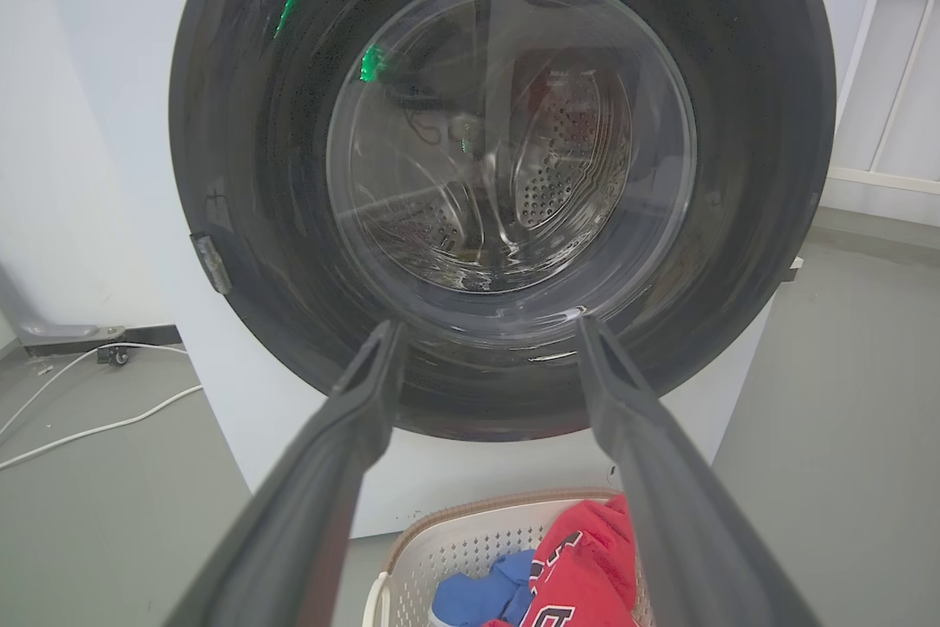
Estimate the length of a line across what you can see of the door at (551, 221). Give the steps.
True size ≈ 48.7 cm
Opposite edges: (187, 221), (811, 221)
Size in the image = 811 - 187 = 624 px
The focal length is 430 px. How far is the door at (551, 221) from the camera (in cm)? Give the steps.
Distance = focal length · true size / size in the image = 430 · 48.7 / 624 = 33.6 cm
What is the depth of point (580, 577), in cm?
40.4
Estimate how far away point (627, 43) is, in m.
0.338
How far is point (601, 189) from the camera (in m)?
0.430
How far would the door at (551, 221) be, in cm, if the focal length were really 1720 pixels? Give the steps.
Distance = focal length · true size / size in the image = 1720 · 48.7 / 624 = 134.2 cm
